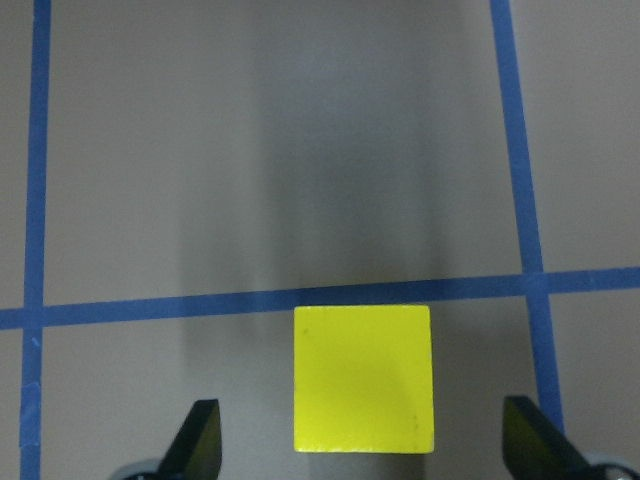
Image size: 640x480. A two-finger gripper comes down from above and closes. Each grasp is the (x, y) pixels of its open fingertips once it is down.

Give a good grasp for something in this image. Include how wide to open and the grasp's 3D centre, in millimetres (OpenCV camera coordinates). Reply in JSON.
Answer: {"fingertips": [[275, 367], [447, 366]], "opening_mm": 72, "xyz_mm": [16, 53, 196]}

